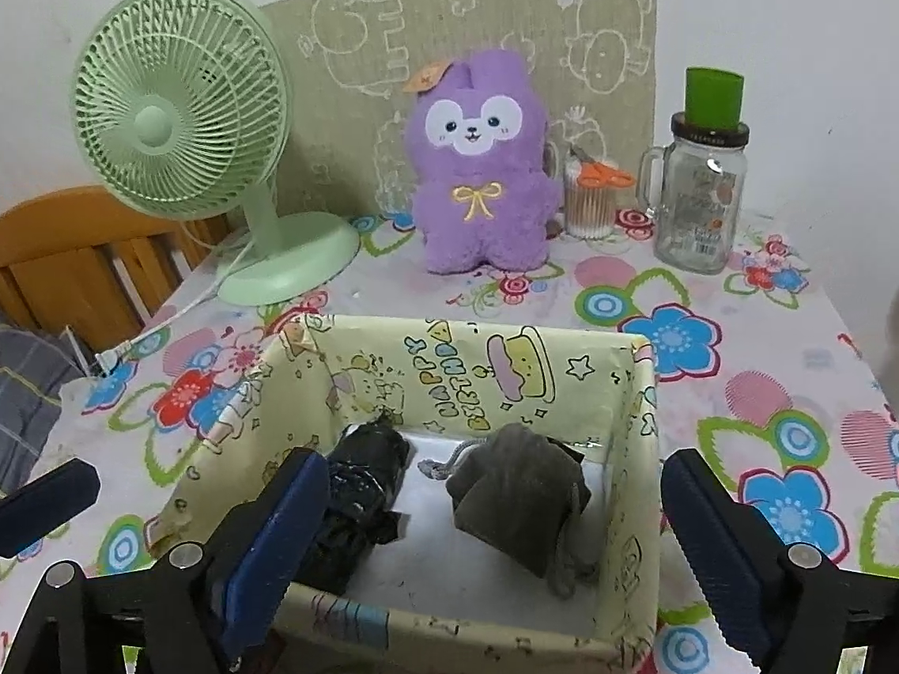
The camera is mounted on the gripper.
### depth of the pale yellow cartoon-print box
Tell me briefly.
Roughly 0.192 m from the viewpoint.

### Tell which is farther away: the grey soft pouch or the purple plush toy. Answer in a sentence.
The purple plush toy, it's more distant.

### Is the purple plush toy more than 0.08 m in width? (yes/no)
Yes.

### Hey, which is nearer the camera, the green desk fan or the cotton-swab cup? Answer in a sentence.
Pretty sure it's the green desk fan.

